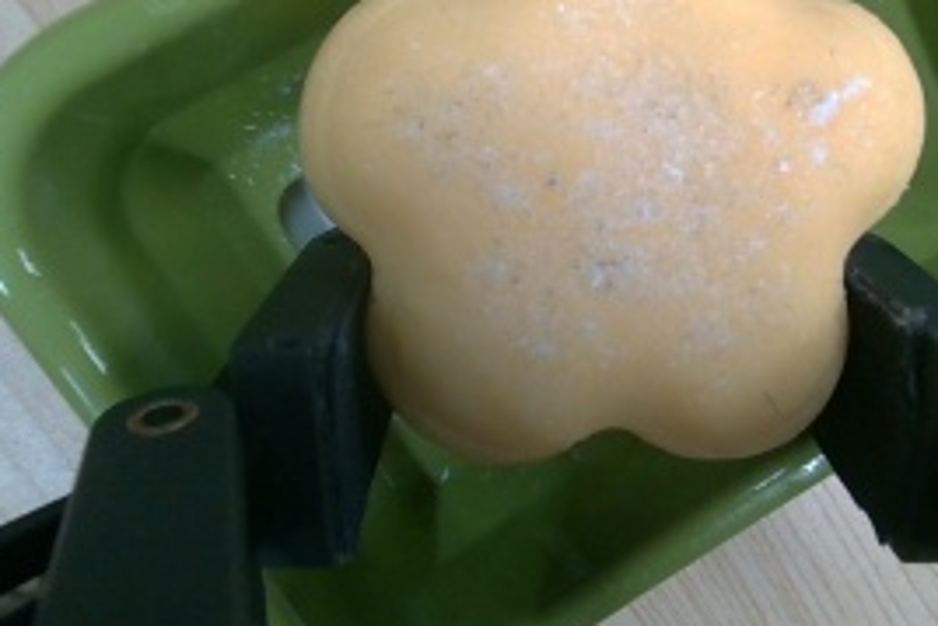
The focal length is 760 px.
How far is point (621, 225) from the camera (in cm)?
6.1
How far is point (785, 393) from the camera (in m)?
0.066
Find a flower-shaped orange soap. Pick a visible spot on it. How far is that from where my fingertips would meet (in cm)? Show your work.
Where the fingertips would meet: pixel (608, 295), depth ~ 11.2 cm
Flower-shaped orange soap: pixel (614, 155), depth ~ 6.0 cm
Ahead = object depth - fingertip depth = 6.0 - 11.2 = -5.2 cm
Right of the fingertips ~ -0.4 cm
Down from the fingertips ~ -1.4 cm
Straight-line distance = sqrt(ahead**2 + right**2 + down**2) = sqrt((-5.2)**2 + (-0.4)**2 + (-1.4)**2) = 5.4 cm
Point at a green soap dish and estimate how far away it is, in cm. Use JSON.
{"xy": [85, 162], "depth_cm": 8.4}
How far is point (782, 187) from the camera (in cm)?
6.2
